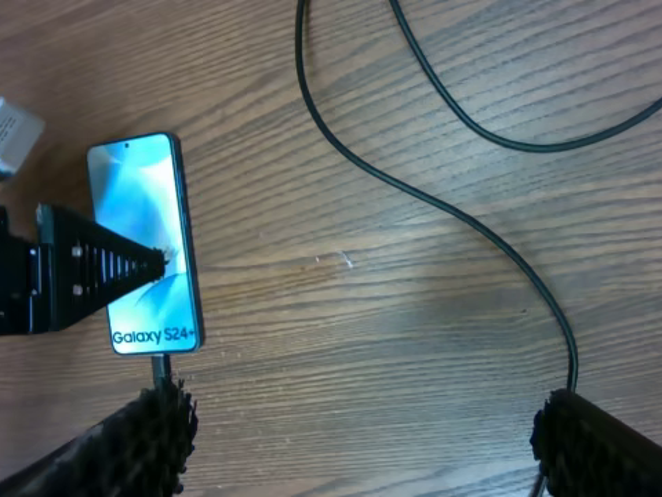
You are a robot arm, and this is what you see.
Robot self-check: advance 10 centimeters in gripper direction; still short of the phone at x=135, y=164? Answer: Yes
The phone, left of the hand or right of it? Answer: Left
